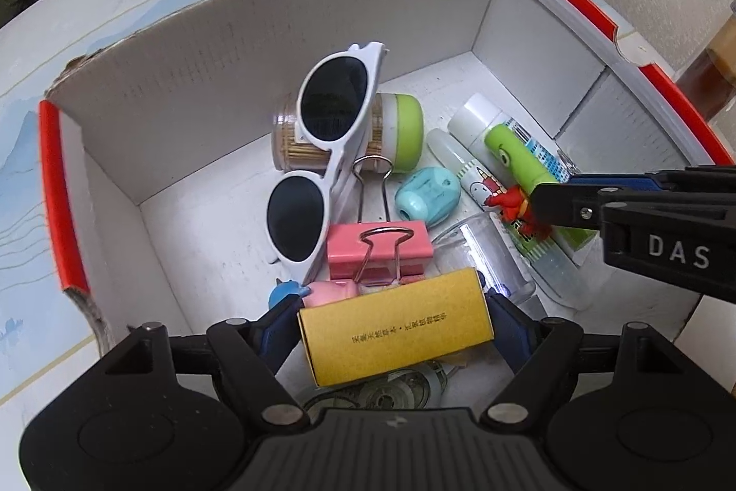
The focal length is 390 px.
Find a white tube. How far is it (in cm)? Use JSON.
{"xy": [482, 119], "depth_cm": 22.4}
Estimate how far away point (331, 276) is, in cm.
18.2
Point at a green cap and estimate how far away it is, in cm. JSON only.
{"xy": [400, 129], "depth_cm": 19.8}
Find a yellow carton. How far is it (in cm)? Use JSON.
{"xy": [397, 327], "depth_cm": 12.8}
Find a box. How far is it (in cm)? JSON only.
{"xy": [246, 36], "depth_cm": 16.5}
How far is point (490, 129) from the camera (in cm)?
21.7
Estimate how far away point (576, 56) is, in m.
0.210
